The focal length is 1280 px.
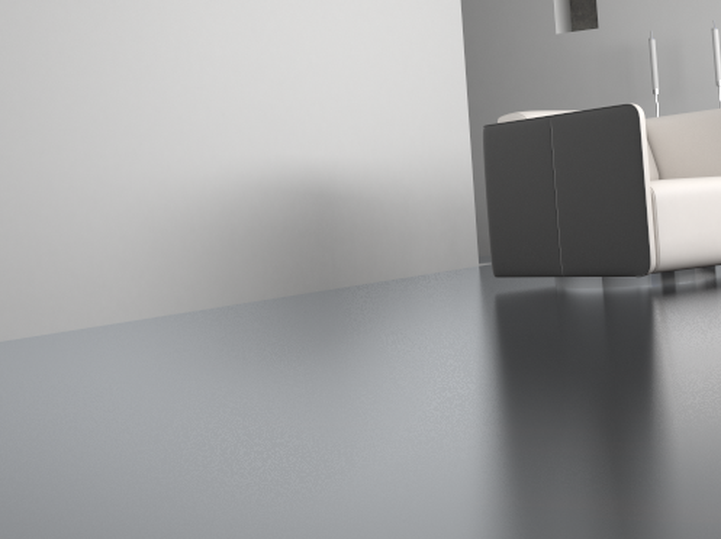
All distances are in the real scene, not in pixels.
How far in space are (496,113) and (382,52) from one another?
2.39 metres

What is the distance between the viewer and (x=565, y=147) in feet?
15.4

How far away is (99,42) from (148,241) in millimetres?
777

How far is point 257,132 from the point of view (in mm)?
5626

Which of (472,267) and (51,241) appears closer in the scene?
(51,241)

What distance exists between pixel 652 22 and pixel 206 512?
7.19 meters

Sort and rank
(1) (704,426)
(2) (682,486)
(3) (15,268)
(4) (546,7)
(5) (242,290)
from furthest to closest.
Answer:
(4) (546,7) > (5) (242,290) > (3) (15,268) > (1) (704,426) > (2) (682,486)

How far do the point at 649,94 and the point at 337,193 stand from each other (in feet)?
9.71

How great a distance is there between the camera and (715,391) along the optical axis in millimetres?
2043

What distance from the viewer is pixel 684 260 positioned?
4.48 metres

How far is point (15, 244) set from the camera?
447cm

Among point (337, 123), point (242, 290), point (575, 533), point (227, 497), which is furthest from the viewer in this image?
point (337, 123)

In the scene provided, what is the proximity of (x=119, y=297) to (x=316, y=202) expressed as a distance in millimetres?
1363

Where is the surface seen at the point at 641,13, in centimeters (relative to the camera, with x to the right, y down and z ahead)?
(185, -168, 817)

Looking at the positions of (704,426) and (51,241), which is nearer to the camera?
(704,426)

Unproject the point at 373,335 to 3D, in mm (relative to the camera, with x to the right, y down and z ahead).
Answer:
(39, 177, 3540)

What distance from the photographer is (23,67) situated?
14.8 ft

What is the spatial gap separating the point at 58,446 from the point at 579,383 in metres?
0.88

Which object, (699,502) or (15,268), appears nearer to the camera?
(699,502)

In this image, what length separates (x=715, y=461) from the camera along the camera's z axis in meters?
1.52

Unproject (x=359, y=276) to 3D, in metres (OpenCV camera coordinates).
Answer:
(0.00, 0.03, 6.28)

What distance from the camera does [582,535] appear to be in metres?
1.25

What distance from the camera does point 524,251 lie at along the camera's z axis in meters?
4.93
